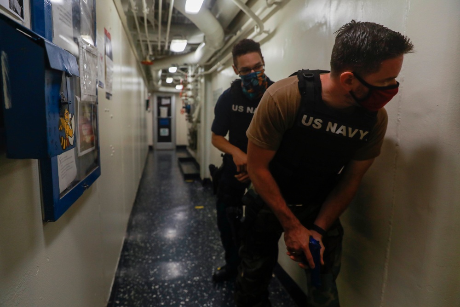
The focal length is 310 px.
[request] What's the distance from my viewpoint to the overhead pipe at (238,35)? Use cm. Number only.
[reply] 274.9
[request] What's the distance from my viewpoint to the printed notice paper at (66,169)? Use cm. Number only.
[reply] 110.2
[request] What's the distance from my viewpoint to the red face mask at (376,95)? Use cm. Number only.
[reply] 106.2
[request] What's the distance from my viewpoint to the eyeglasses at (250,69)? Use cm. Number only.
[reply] 167.0
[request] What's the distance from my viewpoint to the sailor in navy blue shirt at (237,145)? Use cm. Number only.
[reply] 186.4
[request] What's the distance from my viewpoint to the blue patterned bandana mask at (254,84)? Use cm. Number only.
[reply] 167.6
